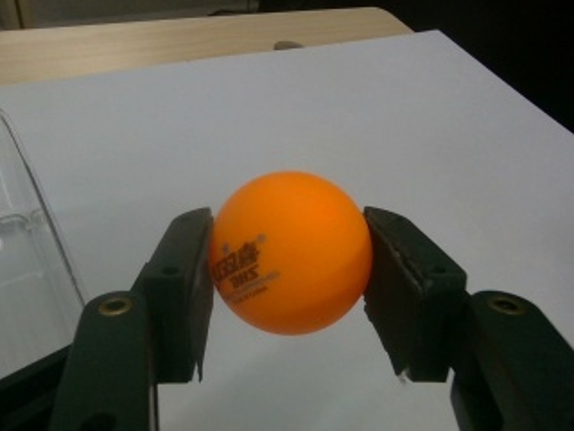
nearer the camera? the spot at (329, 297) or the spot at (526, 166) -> The spot at (329, 297) is nearer the lens.
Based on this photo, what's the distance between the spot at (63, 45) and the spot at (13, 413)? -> It comes to 0.370 m.
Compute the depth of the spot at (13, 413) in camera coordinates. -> Its depth is about 0.056 m.
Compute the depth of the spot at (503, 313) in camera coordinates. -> Roughly 0.066 m from the viewpoint.
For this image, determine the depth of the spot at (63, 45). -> Depth: 0.333 m.
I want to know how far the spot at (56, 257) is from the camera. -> About 0.197 m.
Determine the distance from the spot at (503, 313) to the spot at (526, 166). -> About 0.413 m, straight-line.
